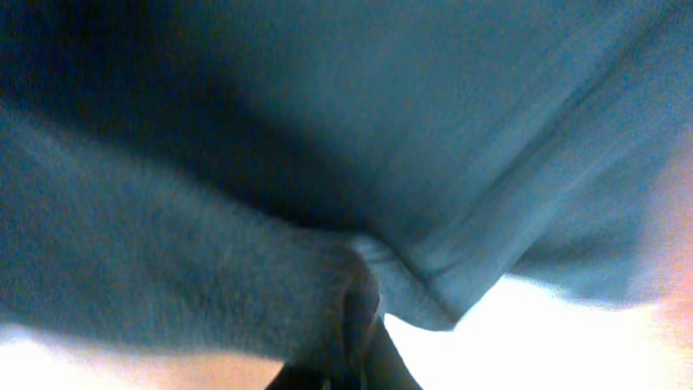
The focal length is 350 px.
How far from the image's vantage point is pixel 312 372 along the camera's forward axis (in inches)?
2.33
